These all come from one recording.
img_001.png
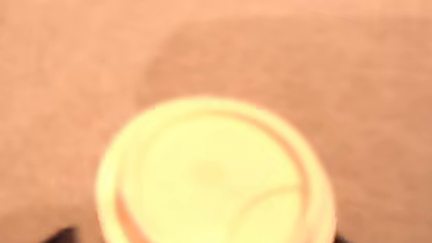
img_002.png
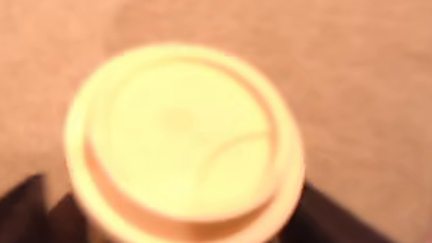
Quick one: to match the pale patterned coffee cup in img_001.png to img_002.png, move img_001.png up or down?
up
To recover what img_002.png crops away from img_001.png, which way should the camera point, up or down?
up
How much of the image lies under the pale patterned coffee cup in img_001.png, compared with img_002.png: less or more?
less
